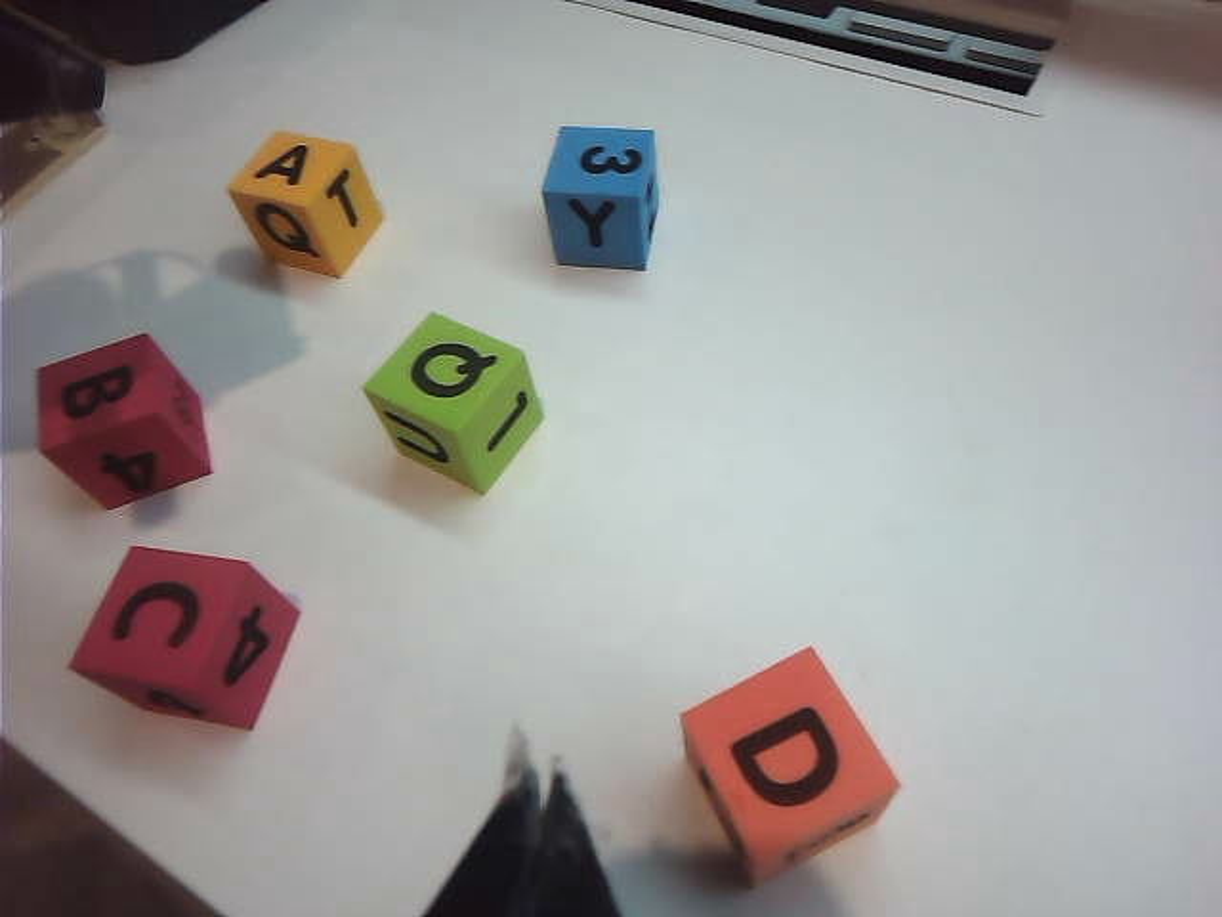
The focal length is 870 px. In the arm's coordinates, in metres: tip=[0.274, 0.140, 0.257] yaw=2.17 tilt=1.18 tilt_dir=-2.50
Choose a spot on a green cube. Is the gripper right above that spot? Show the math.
Green cube: pixel (455, 402)
Spot straight below the gripper: below the picture
Error right in the picture ≈ -0.084 m
Error up in the picture ≈ 0.204 m
Picture right, in the arm's axes = (cos(yaw), sin(yaw)) = (cos(2.17), sin(2.17)) = (-0.564, 0.826)
Picture up, in the arm's axes = (-sin(yaw), cos(yaw)) = (-0.826, -0.564)
Move = error right × picture right + error up × picture up = -0.084 × (-0.564, 0.826) + 0.204 × (-0.826, -0.564) = (-0.121, -0.184) m
Target = tip + move = (0.274, 0.140) + (-0.121, -0.184) = (0.153, -0.044) m
Distance to move = √((-0.121)² + (-0.184)²) = 0.220 m
Lined up (within 0.02 m)? 0.220 ≥ 0.02, so no
